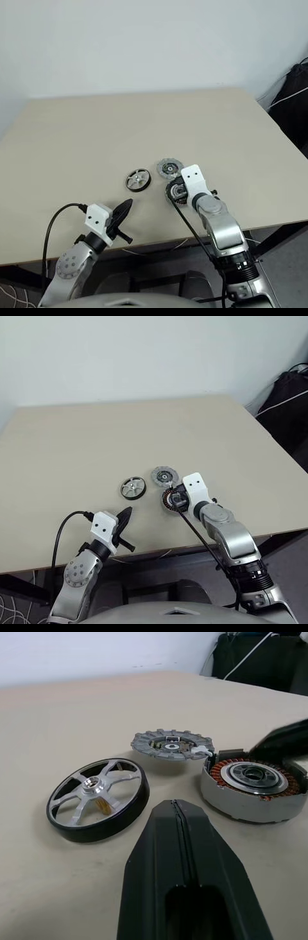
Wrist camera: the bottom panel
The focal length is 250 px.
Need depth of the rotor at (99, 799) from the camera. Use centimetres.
about 18.8 cm
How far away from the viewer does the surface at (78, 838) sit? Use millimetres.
about 174 mm
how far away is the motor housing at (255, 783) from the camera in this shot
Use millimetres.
about 211 mm
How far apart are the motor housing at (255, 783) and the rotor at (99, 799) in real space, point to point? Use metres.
about 0.127 m
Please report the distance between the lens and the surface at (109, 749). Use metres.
about 0.304 m
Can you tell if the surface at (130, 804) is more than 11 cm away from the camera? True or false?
true
